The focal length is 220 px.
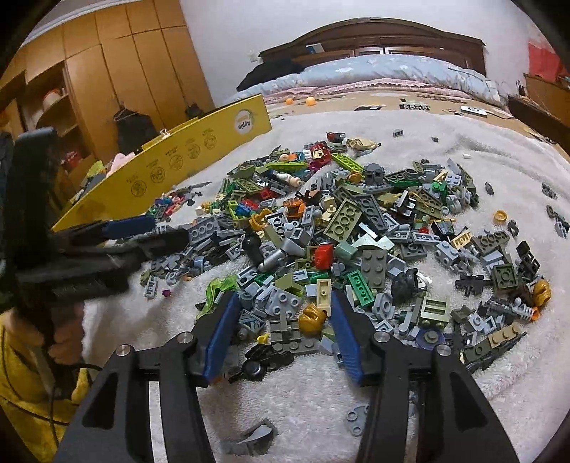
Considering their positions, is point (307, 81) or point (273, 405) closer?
point (273, 405)

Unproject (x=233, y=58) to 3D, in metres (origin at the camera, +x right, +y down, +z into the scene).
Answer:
(-0.592, -2.052, 1.797)

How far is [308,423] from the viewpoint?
0.069 meters

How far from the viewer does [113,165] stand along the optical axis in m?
0.271

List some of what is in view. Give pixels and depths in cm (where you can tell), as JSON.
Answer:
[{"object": "yellow cardboard panel", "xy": [185, 160], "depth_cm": 34.4}, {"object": "white fleecy cover", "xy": [306, 402], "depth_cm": 7.8}, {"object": "wooden wardrobe", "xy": [118, 74]}, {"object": "yellow sleeve", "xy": [21, 398]}, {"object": "dark wooden headboard", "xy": [374, 38]}, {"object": "grey quilt", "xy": [385, 71], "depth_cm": 86.2}]

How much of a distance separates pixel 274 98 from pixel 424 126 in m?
1.263

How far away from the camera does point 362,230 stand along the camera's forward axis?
5.63 inches

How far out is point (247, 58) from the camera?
1752mm

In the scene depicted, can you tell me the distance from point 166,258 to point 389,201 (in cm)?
19.6

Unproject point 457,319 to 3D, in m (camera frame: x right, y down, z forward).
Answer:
(0.087, 0.040, 0.080)

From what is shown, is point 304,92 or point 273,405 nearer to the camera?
point 273,405

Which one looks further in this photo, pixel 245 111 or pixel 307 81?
pixel 307 81

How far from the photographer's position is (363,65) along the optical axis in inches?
37.90

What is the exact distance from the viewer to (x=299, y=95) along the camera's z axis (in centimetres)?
116.5

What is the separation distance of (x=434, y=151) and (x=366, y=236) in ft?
0.630

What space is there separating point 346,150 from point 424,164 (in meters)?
0.093

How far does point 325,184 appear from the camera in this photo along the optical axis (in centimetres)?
20.0

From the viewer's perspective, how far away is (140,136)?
1592 millimetres
